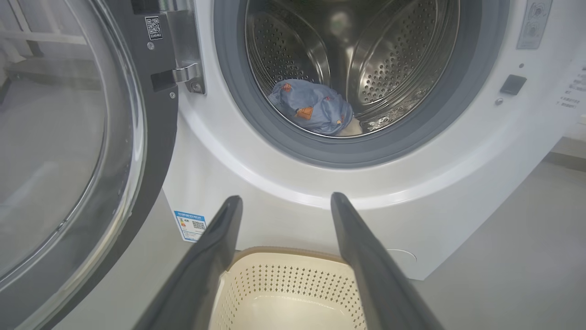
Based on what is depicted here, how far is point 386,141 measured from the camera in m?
0.323

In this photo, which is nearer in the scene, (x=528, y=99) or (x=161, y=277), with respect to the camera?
(x=528, y=99)

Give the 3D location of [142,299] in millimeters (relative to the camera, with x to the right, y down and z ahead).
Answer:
(-280, 261, 407)

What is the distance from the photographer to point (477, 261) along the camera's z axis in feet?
1.840

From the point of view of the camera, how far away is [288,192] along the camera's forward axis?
377 mm

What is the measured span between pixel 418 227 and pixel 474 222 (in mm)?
86

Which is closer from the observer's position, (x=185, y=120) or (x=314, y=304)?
(x=185, y=120)

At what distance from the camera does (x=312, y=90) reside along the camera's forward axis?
1.217 feet

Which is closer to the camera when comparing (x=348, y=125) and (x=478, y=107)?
(x=478, y=107)

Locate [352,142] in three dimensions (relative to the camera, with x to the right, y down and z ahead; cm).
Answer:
(9.1, -2.5, 34.4)

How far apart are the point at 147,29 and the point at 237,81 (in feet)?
0.340

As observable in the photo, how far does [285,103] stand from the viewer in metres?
0.360

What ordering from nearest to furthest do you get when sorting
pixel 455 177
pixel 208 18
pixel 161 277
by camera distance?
pixel 208 18 < pixel 455 177 < pixel 161 277

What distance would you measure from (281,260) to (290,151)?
0.657 ft

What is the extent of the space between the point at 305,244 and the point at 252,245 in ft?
0.359

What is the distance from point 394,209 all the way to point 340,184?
0.096 m

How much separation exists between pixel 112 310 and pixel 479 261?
82.2 cm

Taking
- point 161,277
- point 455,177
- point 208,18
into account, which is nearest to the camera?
point 208,18

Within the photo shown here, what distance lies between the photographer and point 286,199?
0.374m

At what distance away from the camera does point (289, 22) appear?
0.486 meters

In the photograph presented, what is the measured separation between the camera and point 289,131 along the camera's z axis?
0.339 meters

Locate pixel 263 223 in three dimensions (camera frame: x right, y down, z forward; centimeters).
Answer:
(-5.6, 12.1, 41.9)

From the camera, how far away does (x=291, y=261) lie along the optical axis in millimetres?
399
